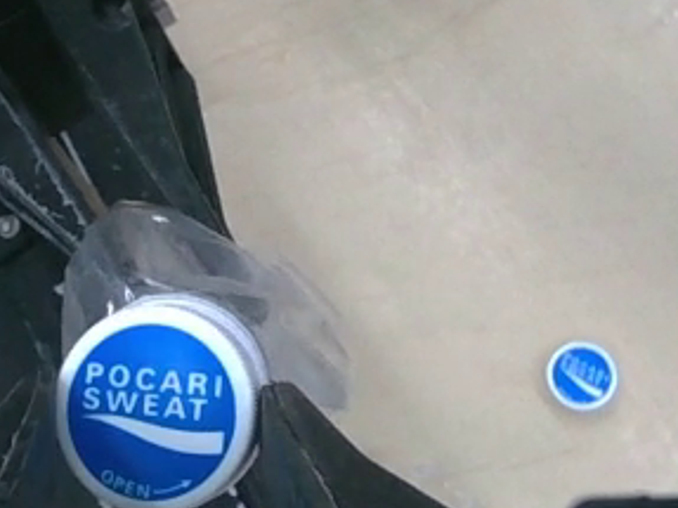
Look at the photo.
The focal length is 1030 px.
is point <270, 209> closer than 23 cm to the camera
No.
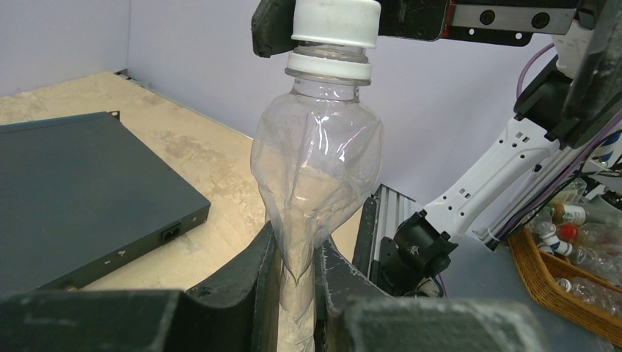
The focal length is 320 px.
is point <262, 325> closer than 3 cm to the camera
No.
